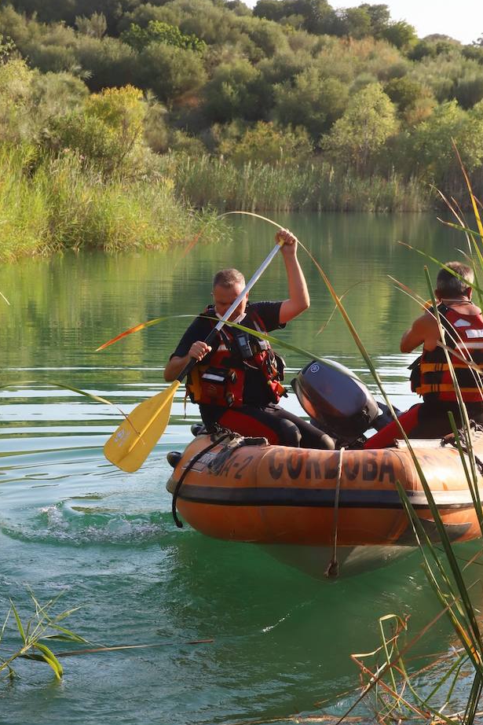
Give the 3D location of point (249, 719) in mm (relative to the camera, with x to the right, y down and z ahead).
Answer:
(24, 1093, 3220)

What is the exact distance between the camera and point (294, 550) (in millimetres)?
4409

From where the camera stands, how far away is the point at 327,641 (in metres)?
3.90

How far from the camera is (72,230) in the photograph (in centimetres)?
1675

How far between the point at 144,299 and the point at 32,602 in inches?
319

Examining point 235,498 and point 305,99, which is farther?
point 305,99

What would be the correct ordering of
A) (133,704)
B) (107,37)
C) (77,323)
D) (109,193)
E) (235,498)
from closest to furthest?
(133,704) < (235,498) < (77,323) < (109,193) < (107,37)

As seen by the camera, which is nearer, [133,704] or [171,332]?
[133,704]

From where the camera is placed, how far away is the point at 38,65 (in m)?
44.3

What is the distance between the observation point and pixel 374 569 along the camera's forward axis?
15.0 feet

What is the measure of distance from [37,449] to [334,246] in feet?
45.7

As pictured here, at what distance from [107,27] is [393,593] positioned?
5277cm

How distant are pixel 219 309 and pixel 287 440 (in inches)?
28.7

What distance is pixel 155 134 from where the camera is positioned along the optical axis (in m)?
36.8

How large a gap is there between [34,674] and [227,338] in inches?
81.1

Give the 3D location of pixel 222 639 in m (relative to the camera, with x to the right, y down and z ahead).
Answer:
(-0.07, 1.03, 3.89)

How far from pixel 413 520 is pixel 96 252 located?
15138mm

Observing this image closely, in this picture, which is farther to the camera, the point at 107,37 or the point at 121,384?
the point at 107,37

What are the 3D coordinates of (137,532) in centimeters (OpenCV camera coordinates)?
(-51, 84, 515)

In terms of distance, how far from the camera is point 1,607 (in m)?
4.09

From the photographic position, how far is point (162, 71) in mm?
44701

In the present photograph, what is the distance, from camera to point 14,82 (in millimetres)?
20156

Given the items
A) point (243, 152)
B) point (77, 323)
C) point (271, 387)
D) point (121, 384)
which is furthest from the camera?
point (243, 152)
